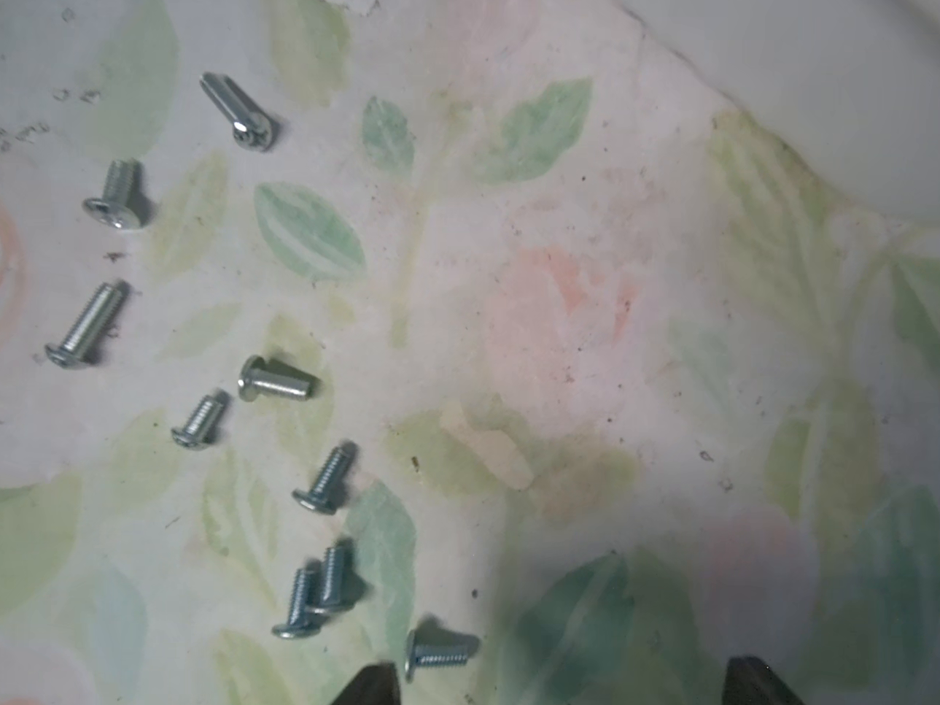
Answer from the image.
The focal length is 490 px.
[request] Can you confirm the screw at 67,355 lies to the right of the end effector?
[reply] No.
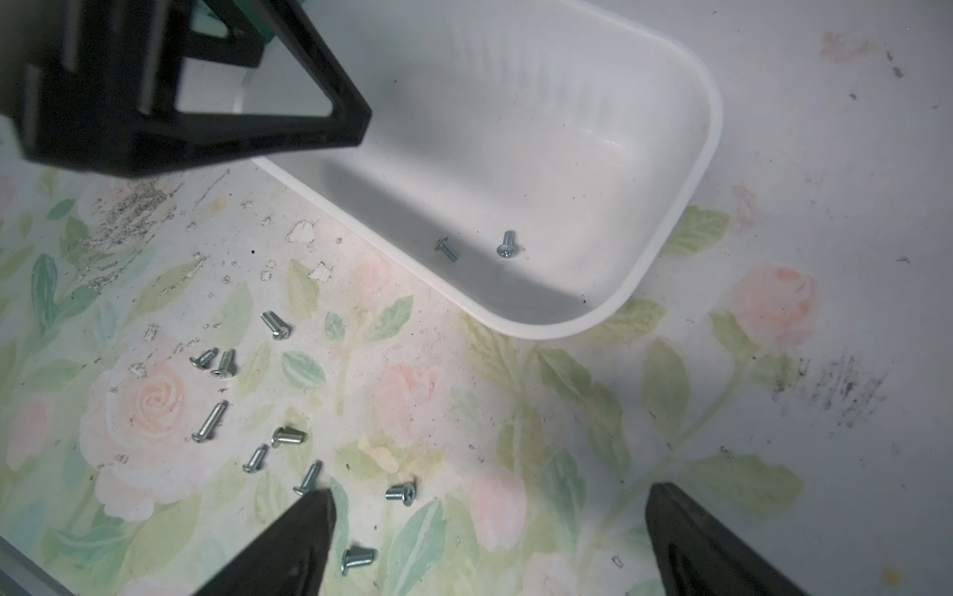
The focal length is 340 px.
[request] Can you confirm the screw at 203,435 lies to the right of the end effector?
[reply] No.
